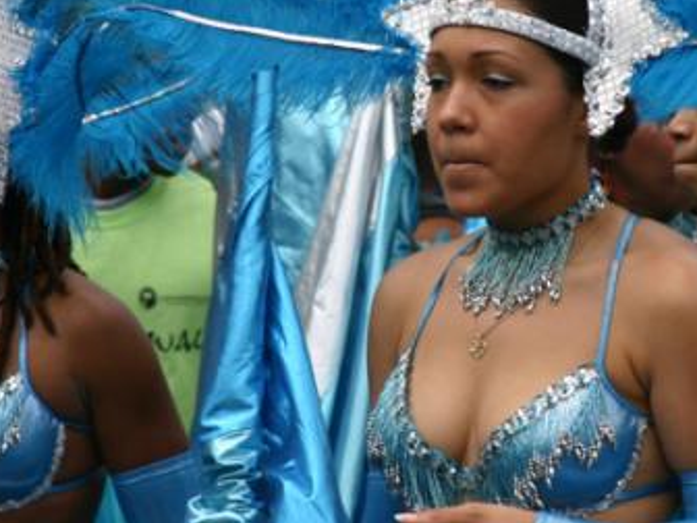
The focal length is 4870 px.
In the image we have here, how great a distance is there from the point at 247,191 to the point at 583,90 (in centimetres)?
73

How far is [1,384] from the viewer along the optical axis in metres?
8.36

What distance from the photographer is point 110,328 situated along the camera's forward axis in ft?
27.6

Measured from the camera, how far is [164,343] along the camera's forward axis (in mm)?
12742

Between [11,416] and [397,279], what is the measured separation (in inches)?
30.3

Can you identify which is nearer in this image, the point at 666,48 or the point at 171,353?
the point at 666,48

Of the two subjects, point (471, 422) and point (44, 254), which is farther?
point (44, 254)

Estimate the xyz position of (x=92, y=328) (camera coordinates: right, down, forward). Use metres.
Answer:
(-0.44, 0.12, 8.40)

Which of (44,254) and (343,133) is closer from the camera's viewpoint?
(44,254)

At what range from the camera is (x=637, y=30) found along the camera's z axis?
751 cm

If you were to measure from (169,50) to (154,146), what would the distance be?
0.64 m

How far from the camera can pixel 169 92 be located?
8.85 meters

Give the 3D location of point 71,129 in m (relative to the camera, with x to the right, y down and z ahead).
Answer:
(-0.49, -0.23, 8.61)

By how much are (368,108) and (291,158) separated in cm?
56

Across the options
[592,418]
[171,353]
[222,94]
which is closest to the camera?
[592,418]

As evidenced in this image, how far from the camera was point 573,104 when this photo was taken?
7.44m

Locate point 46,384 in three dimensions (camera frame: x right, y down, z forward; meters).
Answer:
(-0.52, 0.21, 8.33)

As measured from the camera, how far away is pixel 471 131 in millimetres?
7277

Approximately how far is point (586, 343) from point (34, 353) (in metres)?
1.57

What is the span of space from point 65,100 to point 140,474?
27.3 inches

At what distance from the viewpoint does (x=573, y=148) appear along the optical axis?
7438 millimetres

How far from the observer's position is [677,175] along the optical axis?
31.2ft

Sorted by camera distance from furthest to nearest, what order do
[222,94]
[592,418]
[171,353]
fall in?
[171,353] > [222,94] > [592,418]
